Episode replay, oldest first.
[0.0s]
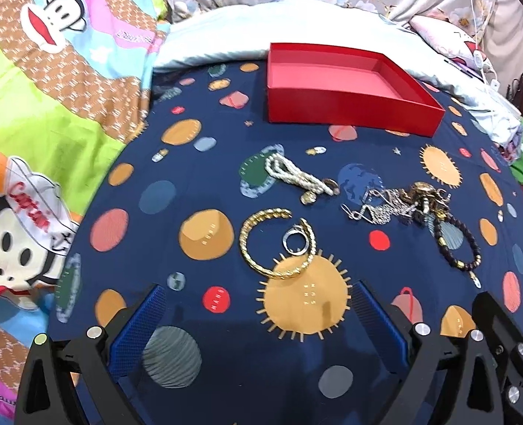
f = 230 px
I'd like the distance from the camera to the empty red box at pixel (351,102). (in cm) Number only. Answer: 22.6
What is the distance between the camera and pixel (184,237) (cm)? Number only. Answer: 18.3
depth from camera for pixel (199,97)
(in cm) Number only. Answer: 32.6
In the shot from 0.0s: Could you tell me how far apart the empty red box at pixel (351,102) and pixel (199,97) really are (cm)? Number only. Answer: 23.6
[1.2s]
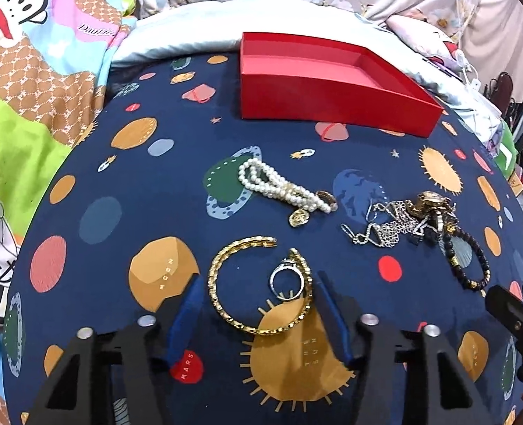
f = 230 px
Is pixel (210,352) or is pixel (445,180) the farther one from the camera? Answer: pixel (445,180)
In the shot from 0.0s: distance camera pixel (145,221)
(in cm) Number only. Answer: 19.5
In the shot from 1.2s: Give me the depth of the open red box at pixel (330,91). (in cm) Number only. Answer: 18.4
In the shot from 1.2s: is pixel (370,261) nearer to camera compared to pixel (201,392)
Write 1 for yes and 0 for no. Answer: 0
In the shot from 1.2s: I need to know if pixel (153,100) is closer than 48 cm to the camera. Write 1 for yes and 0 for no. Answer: 1
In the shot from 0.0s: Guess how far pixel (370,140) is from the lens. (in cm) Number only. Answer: 24.3
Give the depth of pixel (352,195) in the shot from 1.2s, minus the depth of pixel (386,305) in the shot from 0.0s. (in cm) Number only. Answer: 8.3
